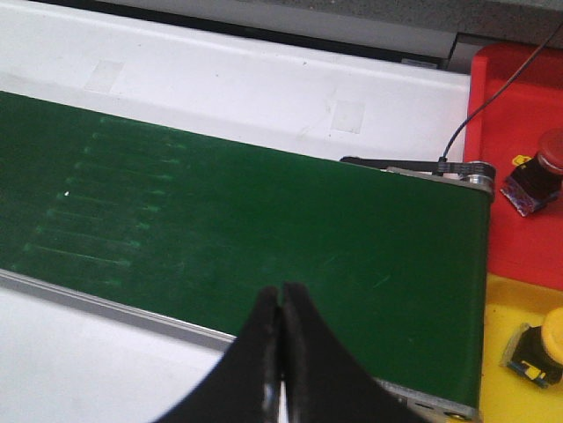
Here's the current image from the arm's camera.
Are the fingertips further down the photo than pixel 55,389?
No.
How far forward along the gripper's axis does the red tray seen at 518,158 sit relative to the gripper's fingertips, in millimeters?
265 mm.
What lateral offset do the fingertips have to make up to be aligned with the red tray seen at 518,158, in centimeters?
20 cm right.
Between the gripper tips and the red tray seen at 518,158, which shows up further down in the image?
The gripper tips.
